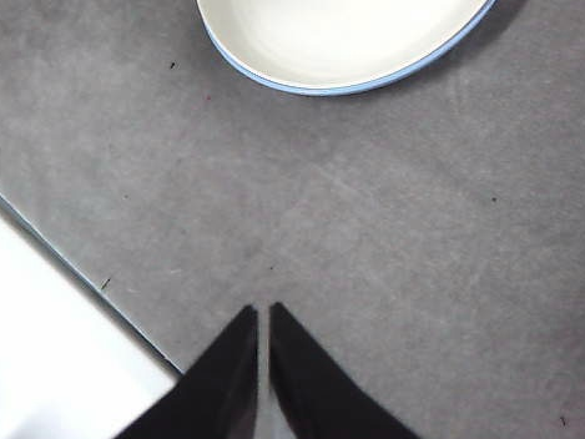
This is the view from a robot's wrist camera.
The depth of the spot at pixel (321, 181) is 335 mm.
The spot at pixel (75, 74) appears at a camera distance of 415 mm.
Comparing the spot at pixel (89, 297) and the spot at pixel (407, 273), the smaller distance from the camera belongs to the spot at pixel (407, 273).
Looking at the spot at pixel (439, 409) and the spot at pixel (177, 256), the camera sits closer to the spot at pixel (439, 409).
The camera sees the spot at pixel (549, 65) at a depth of 311 mm.
